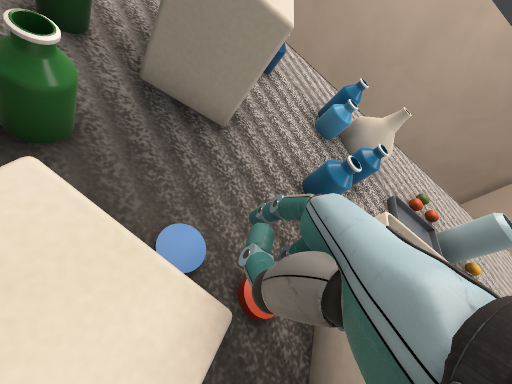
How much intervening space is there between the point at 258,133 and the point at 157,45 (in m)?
0.162

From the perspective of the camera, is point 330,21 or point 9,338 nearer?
point 9,338

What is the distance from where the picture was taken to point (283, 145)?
1.243 ft

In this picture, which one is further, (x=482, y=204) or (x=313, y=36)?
(x=482, y=204)

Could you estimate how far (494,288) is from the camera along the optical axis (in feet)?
1.964

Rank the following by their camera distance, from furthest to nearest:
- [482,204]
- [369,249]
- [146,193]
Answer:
[482,204] > [146,193] > [369,249]

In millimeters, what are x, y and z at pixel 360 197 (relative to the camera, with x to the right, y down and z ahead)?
(185, 10, 438)

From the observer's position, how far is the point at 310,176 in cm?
34.1

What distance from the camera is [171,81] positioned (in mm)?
273

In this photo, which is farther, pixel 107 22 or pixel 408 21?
pixel 408 21

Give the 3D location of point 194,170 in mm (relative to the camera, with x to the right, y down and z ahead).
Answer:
(-64, -22, 256)

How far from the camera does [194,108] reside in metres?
0.296

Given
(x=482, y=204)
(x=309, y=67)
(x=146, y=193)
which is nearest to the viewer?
(x=146, y=193)

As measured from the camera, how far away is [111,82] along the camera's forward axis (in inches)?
9.93

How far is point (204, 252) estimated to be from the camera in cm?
21.1

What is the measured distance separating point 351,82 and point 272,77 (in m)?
1.704

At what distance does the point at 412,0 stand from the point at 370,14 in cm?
23.3

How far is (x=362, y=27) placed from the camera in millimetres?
1662

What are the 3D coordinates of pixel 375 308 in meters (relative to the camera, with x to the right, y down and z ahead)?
(0.034, 0.033, 0.071)

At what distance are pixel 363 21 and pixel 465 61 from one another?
72.4 cm

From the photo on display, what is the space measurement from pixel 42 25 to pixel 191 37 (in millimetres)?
122

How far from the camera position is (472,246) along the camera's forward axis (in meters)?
0.479

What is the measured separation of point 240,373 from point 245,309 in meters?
0.044
